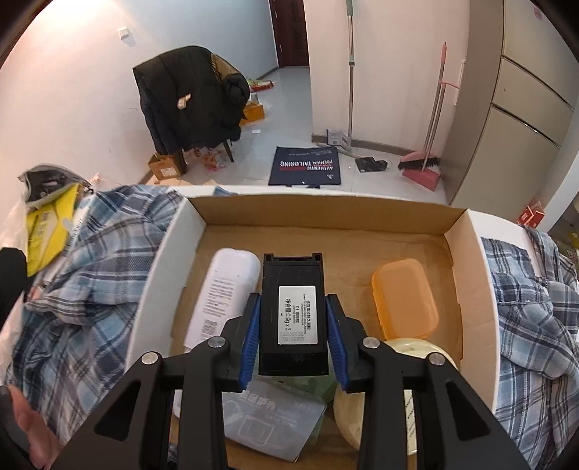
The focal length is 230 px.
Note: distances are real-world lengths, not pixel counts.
* **the spot at pixel (221,276) to the spot at pixel (372,134) dist:** 1521 millimetres
* **the spot at pixel (372,134) depth value:** 1356 millimetres
* **depth of the spot at pixel (464,213):** 141 millimetres
* **sensor-to-spot at pixel (118,171) distance:** 1272 millimetres
* **depth difference (the spot at pixel (221,276) farther than the spot at pixel (312,396)):** 57 millimetres
* **the spot at pixel (290,329) depth (from camera):** 98 millimetres
* **the spot at pixel (201,329) depth (from camera):** 138 millimetres
